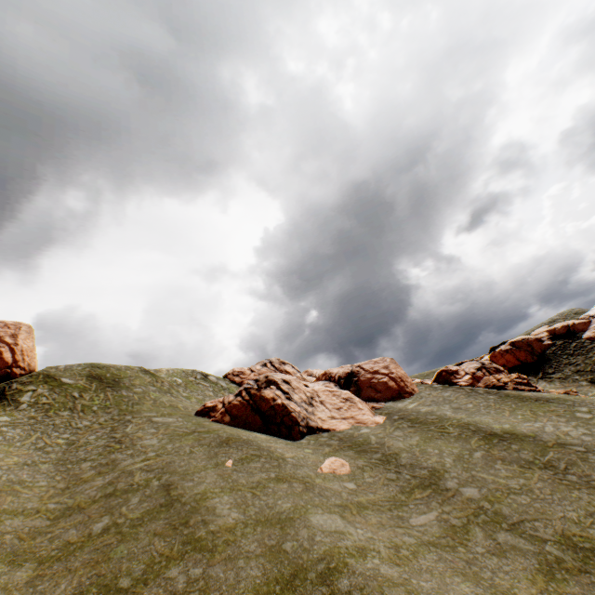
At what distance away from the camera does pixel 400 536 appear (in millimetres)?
13383

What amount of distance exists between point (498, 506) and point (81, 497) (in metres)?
22.3

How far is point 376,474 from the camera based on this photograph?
1916 centimetres

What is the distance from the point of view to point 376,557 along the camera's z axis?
11.8 meters

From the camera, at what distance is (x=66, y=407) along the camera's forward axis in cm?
2970

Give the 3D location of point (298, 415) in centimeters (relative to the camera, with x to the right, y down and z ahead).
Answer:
(13, 1103, 2791)

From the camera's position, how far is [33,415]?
1087 inches

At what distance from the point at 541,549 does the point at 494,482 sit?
462cm

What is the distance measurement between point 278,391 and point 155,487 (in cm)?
1533

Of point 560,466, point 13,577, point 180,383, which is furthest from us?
point 180,383

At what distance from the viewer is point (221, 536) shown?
12695 mm

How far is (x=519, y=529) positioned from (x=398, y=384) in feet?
70.3

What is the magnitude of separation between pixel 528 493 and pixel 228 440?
1906cm

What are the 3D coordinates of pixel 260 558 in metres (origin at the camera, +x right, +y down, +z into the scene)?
(-1.43, 10.19, 11.62)

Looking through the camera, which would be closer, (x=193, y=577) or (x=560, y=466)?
(x=193, y=577)

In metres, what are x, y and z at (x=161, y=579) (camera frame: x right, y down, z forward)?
(-5.01, 10.39, 10.95)

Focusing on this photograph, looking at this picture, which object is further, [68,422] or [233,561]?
[68,422]

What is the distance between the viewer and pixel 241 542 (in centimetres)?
1242

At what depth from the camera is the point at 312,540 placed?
40.5 ft

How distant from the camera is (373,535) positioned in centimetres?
1325

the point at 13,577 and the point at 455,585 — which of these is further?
the point at 13,577

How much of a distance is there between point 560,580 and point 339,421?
18.5 meters

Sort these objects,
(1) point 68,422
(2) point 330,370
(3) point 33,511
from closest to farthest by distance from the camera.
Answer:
1. (3) point 33,511
2. (1) point 68,422
3. (2) point 330,370
